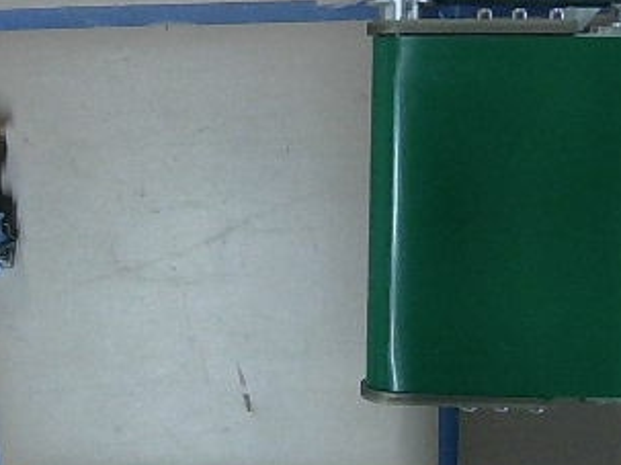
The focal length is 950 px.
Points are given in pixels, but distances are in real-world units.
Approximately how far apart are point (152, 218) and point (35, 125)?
0.07 metres

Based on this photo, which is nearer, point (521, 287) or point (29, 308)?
point (521, 287)

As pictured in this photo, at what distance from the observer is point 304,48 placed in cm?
45.6

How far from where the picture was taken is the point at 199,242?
473 millimetres

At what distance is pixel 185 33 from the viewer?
0.46 m

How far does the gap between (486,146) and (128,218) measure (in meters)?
0.19

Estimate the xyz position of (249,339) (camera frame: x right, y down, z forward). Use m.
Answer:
(-0.031, 0.054, 0.479)

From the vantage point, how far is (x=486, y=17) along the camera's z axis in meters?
0.39

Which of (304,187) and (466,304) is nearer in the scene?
(466,304)

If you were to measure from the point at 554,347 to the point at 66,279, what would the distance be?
242 mm

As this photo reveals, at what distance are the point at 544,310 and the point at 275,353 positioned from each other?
14.5 cm

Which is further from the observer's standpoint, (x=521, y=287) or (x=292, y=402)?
(x=292, y=402)

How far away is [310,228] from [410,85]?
109 millimetres

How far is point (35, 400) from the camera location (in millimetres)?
490

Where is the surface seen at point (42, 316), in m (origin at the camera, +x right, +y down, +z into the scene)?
(-0.138, 0.043, 0.484)

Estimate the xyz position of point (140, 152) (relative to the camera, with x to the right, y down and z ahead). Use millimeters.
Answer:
(-84, -39, 468)

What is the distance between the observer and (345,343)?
47.6 centimetres

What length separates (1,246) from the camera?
0.46m

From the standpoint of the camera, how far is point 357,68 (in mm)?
456

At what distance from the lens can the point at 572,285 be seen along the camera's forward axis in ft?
1.29

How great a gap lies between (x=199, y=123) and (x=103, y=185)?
58 millimetres
